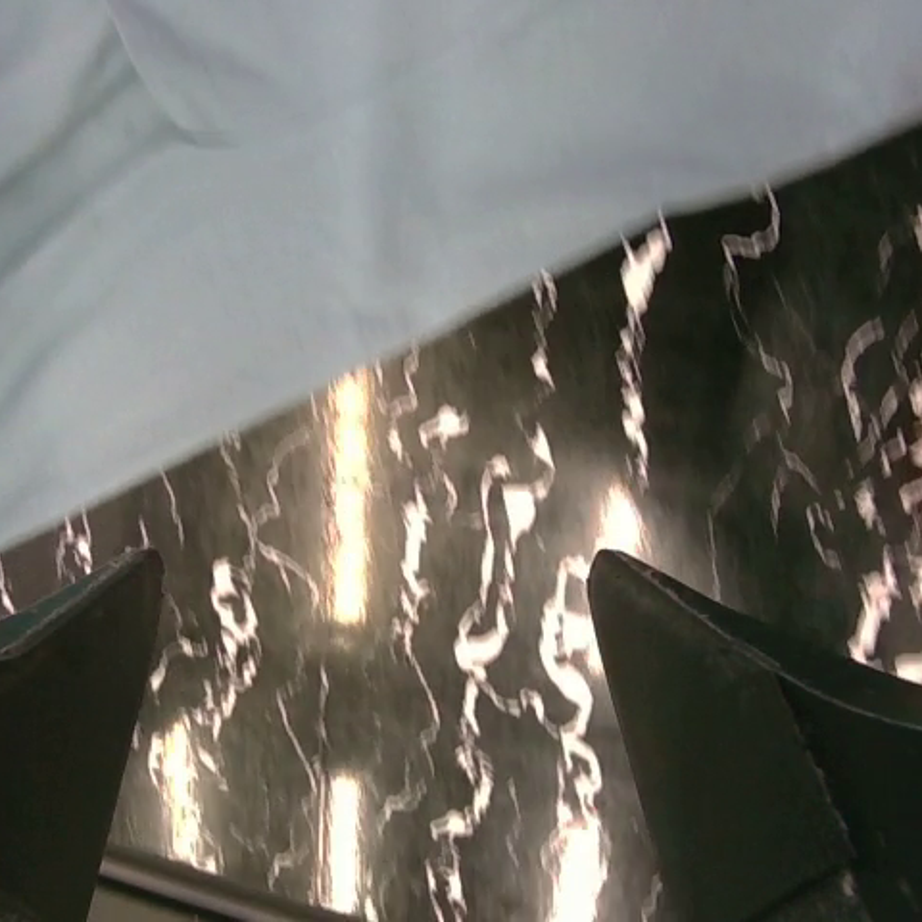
Input: If I wanted my jaws lined up with the cloth @ (164, 212), how far would I slide sideways?
Output: It comes to 9.6 centimetres to the left.
